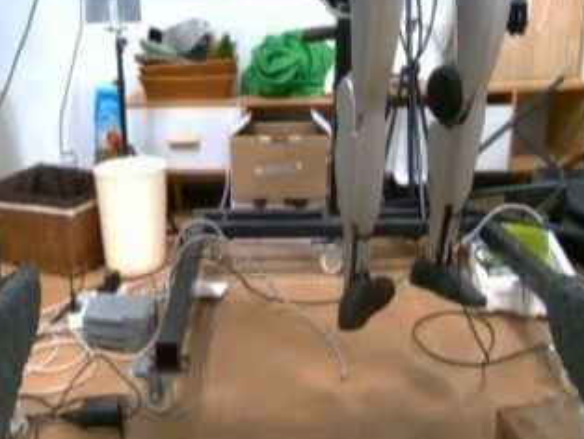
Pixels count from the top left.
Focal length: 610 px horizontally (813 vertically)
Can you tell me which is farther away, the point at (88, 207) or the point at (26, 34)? the point at (26, 34)
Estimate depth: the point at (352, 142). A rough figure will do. 1.2 metres
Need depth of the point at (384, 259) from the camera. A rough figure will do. 2.1 metres
